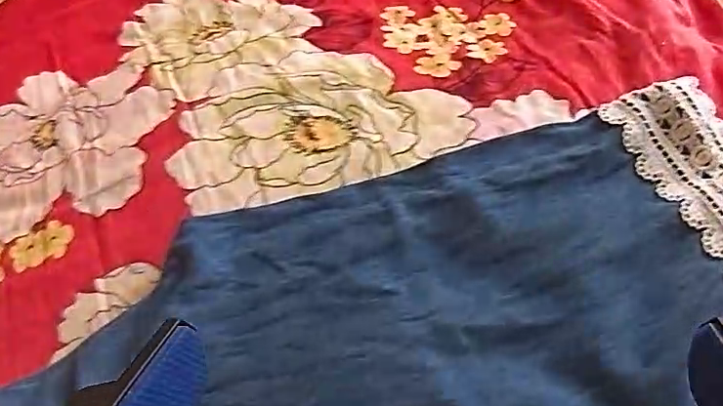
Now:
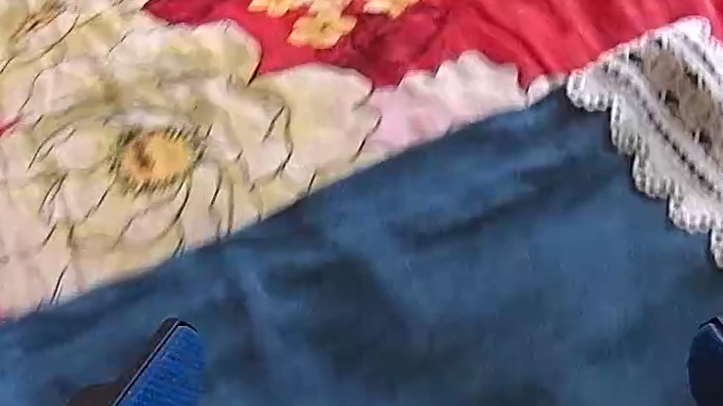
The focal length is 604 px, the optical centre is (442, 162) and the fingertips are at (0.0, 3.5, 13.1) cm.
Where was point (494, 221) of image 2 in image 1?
[549, 181]
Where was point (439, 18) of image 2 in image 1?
[519, 66]
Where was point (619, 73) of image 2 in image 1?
[633, 105]
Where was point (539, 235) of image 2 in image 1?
[576, 193]
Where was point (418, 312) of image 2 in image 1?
[499, 227]
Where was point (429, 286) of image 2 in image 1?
[506, 213]
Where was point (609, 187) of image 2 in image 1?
[620, 171]
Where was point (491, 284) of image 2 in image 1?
[544, 216]
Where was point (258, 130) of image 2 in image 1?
[394, 124]
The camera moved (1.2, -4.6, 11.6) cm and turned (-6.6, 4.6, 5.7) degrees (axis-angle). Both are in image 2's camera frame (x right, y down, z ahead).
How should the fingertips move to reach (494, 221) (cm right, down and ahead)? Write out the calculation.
In image 1: (549, 181)
Lens distortion: small
Corrected for the turn = (549, 181) rotated by (6.6, -4.6, -5.7) degrees = (498, 103)
Parallax in y = 103 − 221 = -118 px
Pixels from centre = 103 − 162 = -59 px
Depth = (focal length × move down − pixels from centre × move ahead) / parallax = (604 × (-4.6) − (-59) × 11.6) / (-118) = (-2778.4 − (-684.4)) / (-118) = -2094 / (-118) = 17.7 cm
Right of the camera = (x − centre x) × depth / focal length = (494 − 442) × 17.7 / 604 = 1.5 cm
Down from the camera = (y − centre y) × depth / focal length = (221 − 162) × 17.7 / 604 = 1.7 cm
From the fingertips = (right, down, depth) − fingertips = (1.5, 1.7, 17.7) − (0.0, 3.5, 13.1) = (1.5, -1.8, 4.6) cm
Is that point where the fingertips would close? no
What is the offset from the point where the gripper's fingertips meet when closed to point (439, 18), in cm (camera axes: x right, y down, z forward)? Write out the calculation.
In image 1: (519, 66)
Lens distortion: small
Corrected for the turn = (519, 66) rotated by (6.6, -4.6, -5.7) degrees = (458, -11)
Parallax in y = -11 − 18 = -29 px
Pixels from centre = -11 − 162 = -173 px
Depth = (focal length × move down − pixels from centre × move ahead) / parallax = (604 × (-4.6) − (-173) × 11.6) / (-29) = (-2778.4 − (-2006.8)) / (-29) = -771.6 / (-29) = 26.6 cm
Right of the camera ≈ -0.2 cm
Down from the camera ≈ -6.5 cm
From the fingertips = (right, down, depth) − fingertips = (-0.2, -6.5, 26.6) − (0.0, 3.5, 13.1) = (-0.2, -10.0, 13.5) cm
Is that point where the fingertips would close? no
